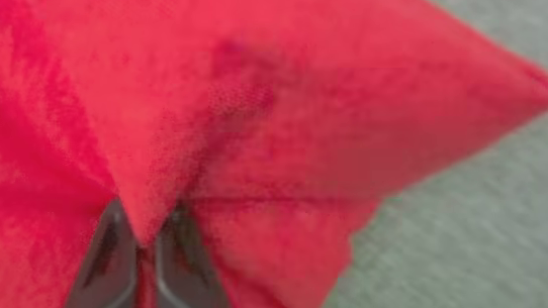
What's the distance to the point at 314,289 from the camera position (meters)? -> 0.107
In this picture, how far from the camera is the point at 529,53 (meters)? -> 0.119
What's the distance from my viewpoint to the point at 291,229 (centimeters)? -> 10.3
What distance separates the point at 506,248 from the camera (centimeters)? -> 11.4
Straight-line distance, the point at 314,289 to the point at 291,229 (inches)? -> 0.6
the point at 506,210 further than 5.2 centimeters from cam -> yes
